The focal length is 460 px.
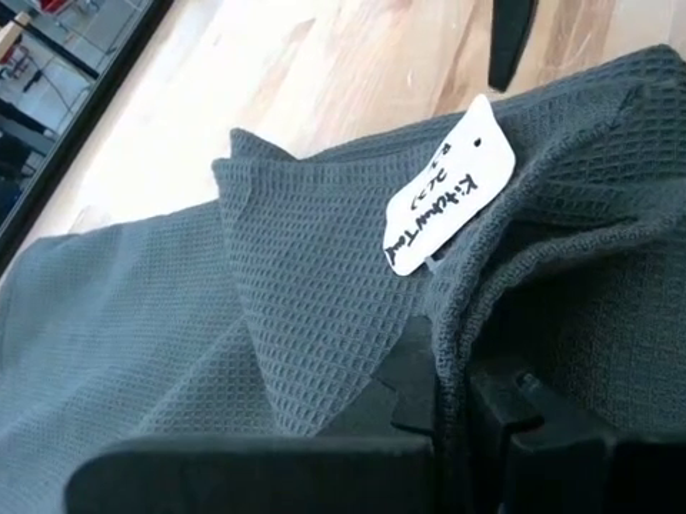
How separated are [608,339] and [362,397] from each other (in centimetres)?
8.2

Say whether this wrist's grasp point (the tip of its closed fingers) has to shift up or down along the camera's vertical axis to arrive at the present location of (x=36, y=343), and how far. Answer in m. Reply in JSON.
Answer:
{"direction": "down", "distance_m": 0.042}

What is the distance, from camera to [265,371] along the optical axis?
0.15m

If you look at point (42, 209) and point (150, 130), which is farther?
point (42, 209)

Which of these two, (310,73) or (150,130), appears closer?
(310,73)

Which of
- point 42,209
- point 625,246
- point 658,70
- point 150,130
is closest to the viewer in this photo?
point 625,246

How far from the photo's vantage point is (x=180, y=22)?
1.823ft

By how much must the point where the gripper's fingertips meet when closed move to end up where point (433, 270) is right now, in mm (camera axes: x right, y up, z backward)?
(5, 16, -19)

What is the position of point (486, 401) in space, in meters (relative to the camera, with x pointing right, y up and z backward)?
(0.020, -0.021, -0.064)

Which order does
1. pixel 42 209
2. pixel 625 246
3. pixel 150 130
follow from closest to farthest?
pixel 625 246 < pixel 150 130 < pixel 42 209

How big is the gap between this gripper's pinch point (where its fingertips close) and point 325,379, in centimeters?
4.0

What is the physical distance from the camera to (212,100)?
38.7cm

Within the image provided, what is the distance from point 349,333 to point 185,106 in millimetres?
347

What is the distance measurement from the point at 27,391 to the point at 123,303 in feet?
0.31

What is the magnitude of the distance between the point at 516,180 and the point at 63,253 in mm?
360

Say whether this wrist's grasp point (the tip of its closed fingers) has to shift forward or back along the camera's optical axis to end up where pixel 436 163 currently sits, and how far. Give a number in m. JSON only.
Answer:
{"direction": "forward", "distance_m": 0.028}

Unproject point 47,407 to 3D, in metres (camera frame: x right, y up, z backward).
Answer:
(-0.172, -0.089, -0.286)

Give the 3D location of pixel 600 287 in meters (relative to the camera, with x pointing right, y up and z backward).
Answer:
(0.070, -0.008, -0.120)

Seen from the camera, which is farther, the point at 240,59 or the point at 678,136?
the point at 240,59

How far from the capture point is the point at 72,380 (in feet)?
0.96

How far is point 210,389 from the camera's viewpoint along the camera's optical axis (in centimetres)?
18.9

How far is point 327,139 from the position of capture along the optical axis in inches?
10.16

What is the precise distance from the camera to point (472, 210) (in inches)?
4.70

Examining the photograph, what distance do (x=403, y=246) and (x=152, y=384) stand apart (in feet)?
0.54

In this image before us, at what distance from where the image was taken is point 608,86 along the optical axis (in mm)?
128

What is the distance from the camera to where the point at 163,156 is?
0.39m

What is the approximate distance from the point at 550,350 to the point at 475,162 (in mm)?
55
